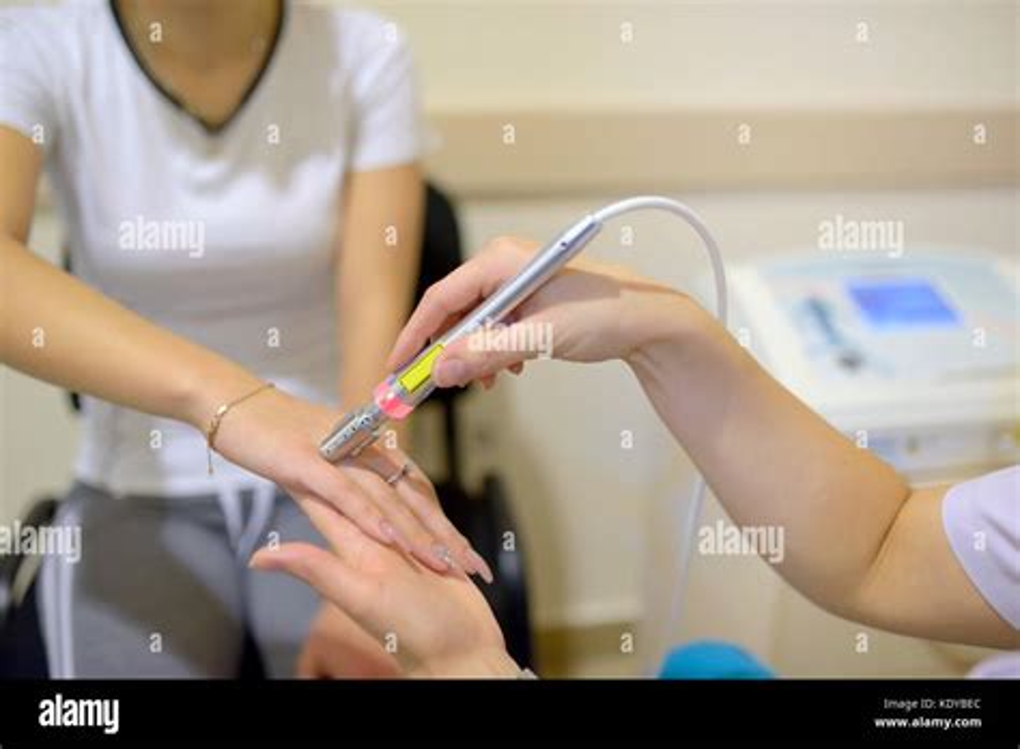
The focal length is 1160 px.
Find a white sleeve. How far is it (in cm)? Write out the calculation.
Position in the image: (386, 104)
Endpoints: (384, 166), (386, 24)
Span in the image = sqrt((386 - 384)^2 + (166 - 24)^2) = 142 px
True span ≈ 12.1 cm
Distance from the camera = focal length * true span / span in the image = 1160 * 12.1 / 142 = 98.8 cm
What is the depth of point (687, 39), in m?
1.02
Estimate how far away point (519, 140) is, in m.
1.18
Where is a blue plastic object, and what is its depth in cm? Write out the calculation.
Position in the image: (713, 661)
Endpoints: (666, 659), (773, 672)
Span in the image = sqrt((773 - 666)^2 + (672 - 659)^2) = 108 px
True span ≈ 8.6 cm
Distance from the camera = focal length * true span / span in the image = 1160 * 8.6 / 108 = 92.4 cm
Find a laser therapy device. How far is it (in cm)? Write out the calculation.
Position in the image: (496, 313)
Endpoints: (319, 446), (719, 257)
Span in the image = sqrt((719 - 319)^2 + (446 - 257)^2) = 442 px
True span ≈ 29.2 cm
Distance from the camera = focal length * true span / span in the image = 1160 * 29.2 / 442 = 76.6 cm
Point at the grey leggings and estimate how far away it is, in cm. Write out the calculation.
Position in the image: (173, 586)
Endpoints: (39, 599), (321, 543)
Span in the image = sqrt((321 - 39)^2 + (599 - 543)^2) = 288 px
True span ≈ 22.9 cm
Distance from the camera = focal length * true span / span in the image = 1160 * 22.9 / 288 = 92.2 cm
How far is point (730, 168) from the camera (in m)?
1.12
